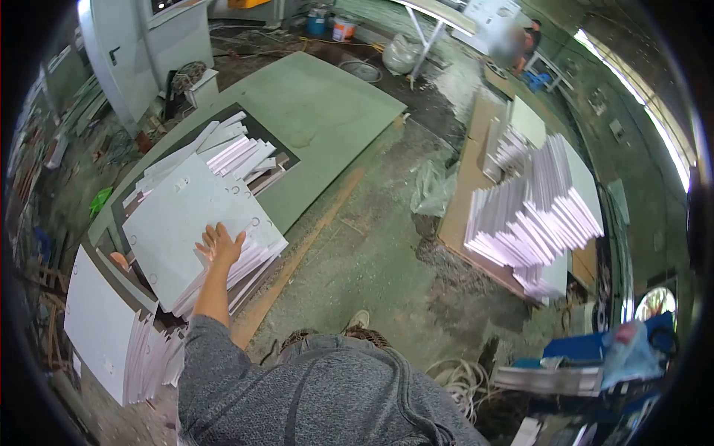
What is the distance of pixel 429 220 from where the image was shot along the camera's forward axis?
149.1 cm

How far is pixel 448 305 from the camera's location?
4.126 feet

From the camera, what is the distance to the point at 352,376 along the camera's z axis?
20.7 centimetres

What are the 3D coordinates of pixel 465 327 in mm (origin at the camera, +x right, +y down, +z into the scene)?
(672, 663, 1175)

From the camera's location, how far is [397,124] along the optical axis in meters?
1.69

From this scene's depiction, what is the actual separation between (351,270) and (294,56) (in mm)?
1593

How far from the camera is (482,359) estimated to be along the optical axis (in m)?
1.05

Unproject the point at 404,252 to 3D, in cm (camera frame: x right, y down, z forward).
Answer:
(29.5, 19.6, 135.8)

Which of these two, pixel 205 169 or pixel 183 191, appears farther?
pixel 205 169

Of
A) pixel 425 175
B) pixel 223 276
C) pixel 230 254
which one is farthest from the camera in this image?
pixel 425 175

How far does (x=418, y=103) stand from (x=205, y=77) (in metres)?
1.91

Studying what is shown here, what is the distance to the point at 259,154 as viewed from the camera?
1023mm

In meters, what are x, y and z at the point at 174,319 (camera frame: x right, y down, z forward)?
(-0.598, 0.331, 0.526)

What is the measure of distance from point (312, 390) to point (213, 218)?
52.5 centimetres

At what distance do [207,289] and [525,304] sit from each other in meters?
1.96

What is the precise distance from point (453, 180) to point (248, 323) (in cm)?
152.1

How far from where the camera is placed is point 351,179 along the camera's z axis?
1.47 metres

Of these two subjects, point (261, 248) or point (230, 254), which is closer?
point (230, 254)

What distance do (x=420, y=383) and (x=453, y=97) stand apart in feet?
8.79

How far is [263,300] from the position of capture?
1.08 m

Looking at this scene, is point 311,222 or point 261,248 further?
point 311,222

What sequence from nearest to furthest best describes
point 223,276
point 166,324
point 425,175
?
1. point 223,276
2. point 166,324
3. point 425,175

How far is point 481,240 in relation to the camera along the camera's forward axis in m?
1.17
